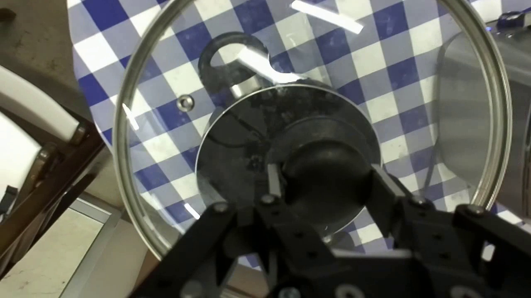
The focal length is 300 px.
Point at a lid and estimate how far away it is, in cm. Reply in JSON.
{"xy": [246, 67], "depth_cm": 19.5}
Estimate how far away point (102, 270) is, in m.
1.050
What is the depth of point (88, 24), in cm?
40.2
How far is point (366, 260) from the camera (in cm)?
9.6
